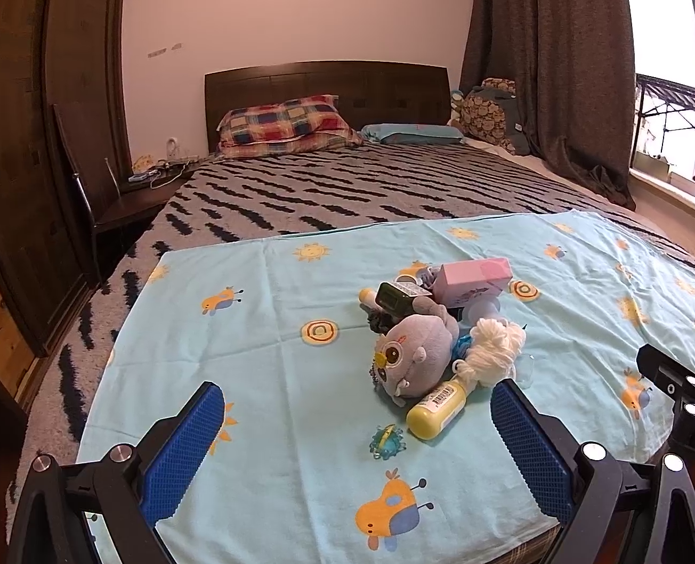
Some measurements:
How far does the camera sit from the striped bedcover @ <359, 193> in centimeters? 85.0
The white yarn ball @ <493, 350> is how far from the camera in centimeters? 26.1
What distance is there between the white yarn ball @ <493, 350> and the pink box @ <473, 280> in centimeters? 8.1
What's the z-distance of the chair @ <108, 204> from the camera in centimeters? 124.3
